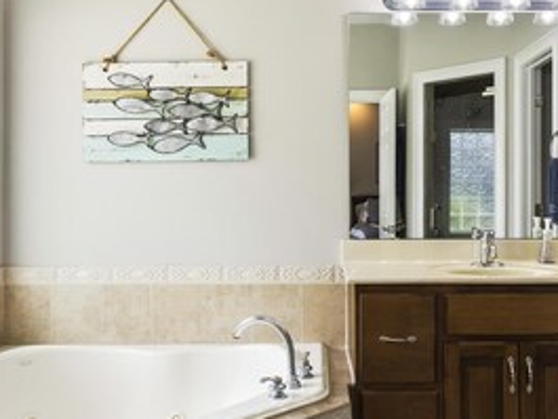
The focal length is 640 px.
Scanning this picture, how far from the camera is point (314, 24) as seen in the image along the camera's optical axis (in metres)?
2.74

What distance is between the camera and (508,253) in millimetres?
2750

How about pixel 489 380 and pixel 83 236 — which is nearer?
pixel 489 380

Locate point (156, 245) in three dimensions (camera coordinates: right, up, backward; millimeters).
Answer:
(-522, -152, -2818)

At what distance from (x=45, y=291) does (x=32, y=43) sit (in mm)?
1073

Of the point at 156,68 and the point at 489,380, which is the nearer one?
the point at 489,380

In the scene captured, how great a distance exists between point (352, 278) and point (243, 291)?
25.7 inches

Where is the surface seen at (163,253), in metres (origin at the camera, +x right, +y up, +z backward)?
(-0.49, -0.19, -2.82)

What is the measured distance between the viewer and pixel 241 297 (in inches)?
110

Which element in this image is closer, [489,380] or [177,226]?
[489,380]

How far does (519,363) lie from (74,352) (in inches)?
68.4

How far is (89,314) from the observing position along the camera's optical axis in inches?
111

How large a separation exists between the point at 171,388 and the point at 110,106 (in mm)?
1207

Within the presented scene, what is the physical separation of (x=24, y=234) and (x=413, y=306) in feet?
5.56

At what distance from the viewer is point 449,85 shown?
276 centimetres

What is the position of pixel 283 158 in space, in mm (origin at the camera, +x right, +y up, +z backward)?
(24, 222, -2776)

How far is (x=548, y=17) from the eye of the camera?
8.82 ft

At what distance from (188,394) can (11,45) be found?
65.4 inches

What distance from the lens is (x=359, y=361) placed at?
2289mm

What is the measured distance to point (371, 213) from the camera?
278cm

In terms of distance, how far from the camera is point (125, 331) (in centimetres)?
281
